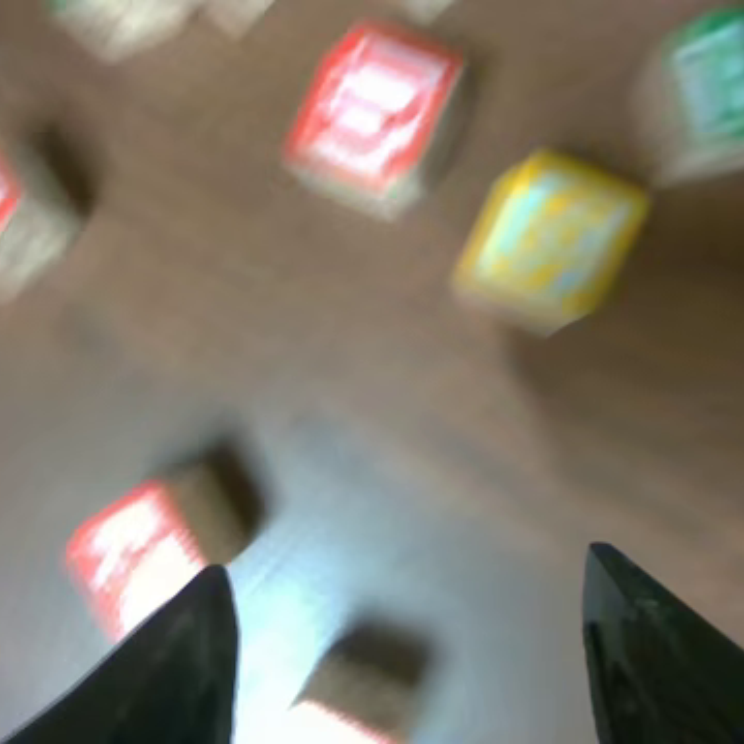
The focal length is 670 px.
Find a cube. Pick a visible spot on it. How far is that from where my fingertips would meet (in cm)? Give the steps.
Where the fingertips would meet: at (389, 615), depth ≈ 9.5 cm
Cube: at (565, 213), depth ≈ 15.4 cm
Ahead = object depth − fingertip depth = 15.4 − 9.5 = 5.9 cm
Right of the fingertips ≈ 4.0 cm
Down from the fingertips ≈ -7.0 cm
Total distance = √(ahead² + right² + down²) = √(5.9² + 4.0² + (-7.0)²) = 10.0 cm
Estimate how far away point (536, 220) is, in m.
0.154
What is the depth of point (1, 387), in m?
0.211
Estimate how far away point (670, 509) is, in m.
0.181
